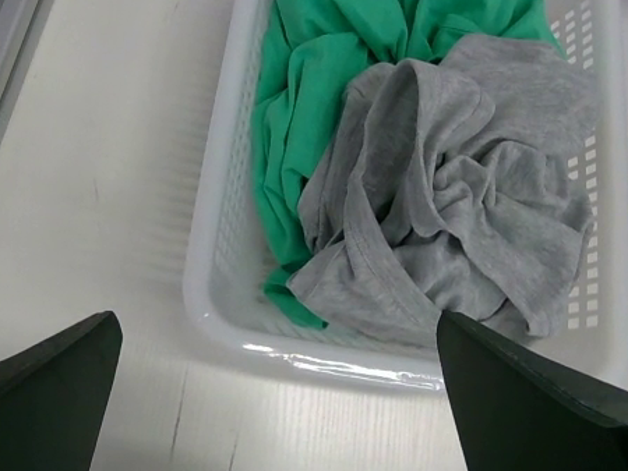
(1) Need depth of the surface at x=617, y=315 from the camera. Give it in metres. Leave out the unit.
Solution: 0.330
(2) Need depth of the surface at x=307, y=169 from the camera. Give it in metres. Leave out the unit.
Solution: 0.337
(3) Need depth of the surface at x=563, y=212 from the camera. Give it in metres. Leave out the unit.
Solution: 0.323
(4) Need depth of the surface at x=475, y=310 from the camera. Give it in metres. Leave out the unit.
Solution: 0.315
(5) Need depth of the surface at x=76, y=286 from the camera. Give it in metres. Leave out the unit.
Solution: 0.375
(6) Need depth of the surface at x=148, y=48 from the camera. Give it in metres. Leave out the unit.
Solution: 0.437
